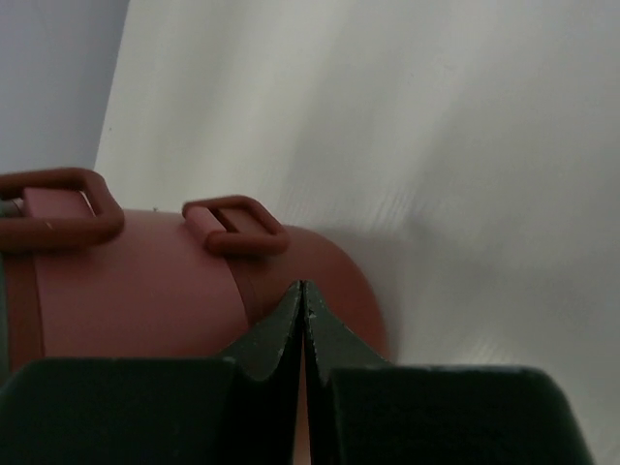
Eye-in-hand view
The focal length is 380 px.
**What's the distance to pixel column 180, row 253 from the camera position, in inches?**
5.0

**Give me the range from the camera to pixel column 159, row 338. Report lengths in inches.**
4.1

**How far does pixel column 512, row 85 lie from the point of view of this shot, in inches?**
6.5

**depth from camera for pixel column 423, row 219
Report lengths in inches.**
7.6

**camera to pixel column 273, row 154 distance pls
Report lengths in inches.**
10.9

